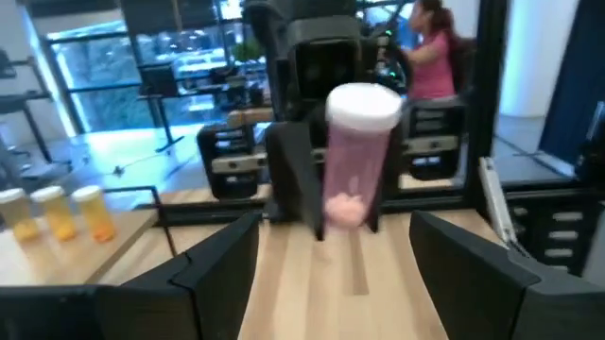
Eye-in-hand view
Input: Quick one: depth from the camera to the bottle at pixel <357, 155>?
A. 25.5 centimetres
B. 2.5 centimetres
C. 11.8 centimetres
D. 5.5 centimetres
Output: C.
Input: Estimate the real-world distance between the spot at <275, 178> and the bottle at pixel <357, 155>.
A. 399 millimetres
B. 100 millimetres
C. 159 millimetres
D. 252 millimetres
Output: B.
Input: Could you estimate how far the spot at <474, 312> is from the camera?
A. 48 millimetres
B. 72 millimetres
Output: B.
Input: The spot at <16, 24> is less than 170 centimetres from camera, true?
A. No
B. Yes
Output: A.
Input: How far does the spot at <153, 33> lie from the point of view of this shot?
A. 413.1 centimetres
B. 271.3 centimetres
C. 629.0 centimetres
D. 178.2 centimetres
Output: A.
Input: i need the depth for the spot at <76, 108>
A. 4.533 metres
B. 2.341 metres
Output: A.
